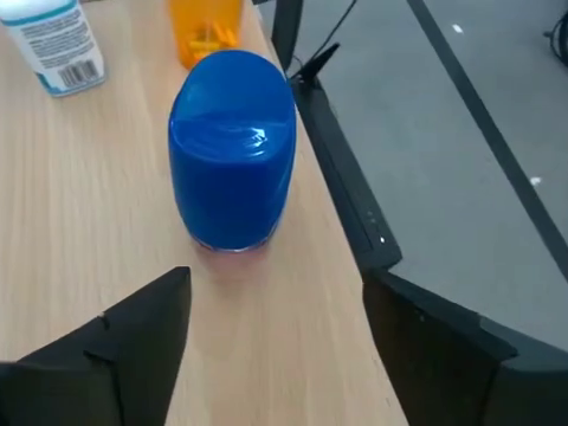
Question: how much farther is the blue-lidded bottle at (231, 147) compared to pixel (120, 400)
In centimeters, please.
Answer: by 5.3 centimetres

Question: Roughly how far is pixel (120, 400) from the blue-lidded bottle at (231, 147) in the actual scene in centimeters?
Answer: Just about 7.3 centimetres.

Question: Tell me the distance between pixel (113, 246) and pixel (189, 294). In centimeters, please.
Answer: I'd say 10.7 centimetres.

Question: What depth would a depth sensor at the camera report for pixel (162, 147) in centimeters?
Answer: I'd estimate 21.1 centimetres.

